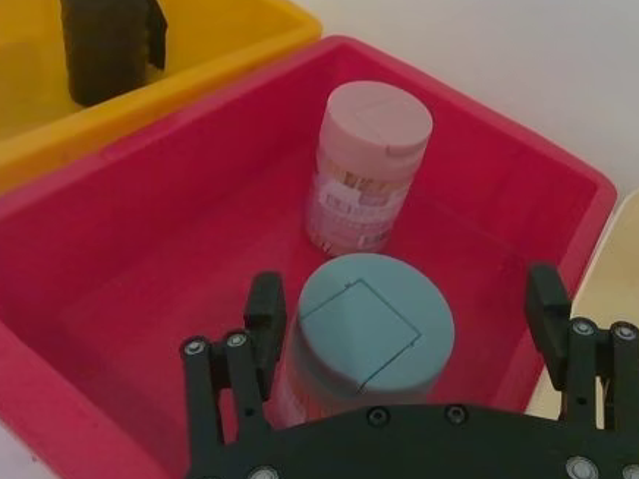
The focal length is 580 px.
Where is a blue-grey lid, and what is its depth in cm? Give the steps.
Location: (374, 321)
Edges: (298, 326), (451, 320)
Size in pixels = √((451 − 298)² + (326 − 320)²) = 153 px
True size ≈ 4.8 cm
Depth = focal length × true size / size in pixels = 580 × 4.8 / 153 = 18.2 cm
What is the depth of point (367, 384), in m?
0.160
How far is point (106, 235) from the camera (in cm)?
23.6
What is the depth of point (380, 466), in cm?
10.1
